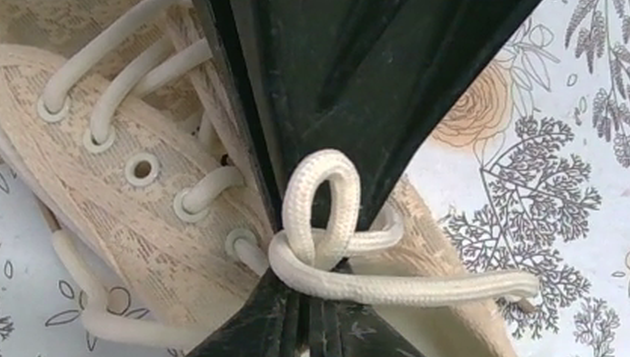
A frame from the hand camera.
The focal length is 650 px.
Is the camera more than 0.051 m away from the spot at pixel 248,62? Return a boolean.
True
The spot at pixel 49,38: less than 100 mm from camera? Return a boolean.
False
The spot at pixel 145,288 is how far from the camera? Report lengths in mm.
156 mm.
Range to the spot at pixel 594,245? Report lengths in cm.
23.9 cm.
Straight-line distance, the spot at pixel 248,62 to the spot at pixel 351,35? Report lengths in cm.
1.9 cm.
